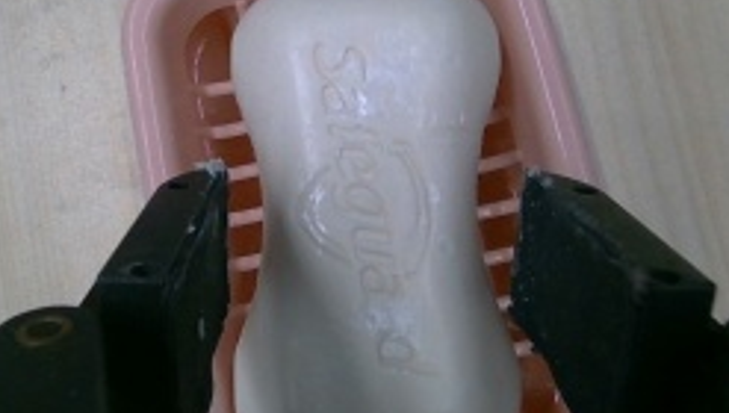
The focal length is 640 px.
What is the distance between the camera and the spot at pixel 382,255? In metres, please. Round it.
The spot at pixel 382,255 sits 0.11 m from the camera.
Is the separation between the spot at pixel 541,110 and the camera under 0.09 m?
No.
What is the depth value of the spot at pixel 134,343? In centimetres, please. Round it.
The depth of the spot at pixel 134,343 is 7 cm.
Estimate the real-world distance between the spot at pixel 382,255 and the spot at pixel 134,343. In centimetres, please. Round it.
The distance from the spot at pixel 382,255 to the spot at pixel 134,343 is 5 cm.
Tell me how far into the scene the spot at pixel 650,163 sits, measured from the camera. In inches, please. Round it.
The depth of the spot at pixel 650,163 is 6 in.
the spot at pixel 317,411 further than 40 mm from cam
Yes.
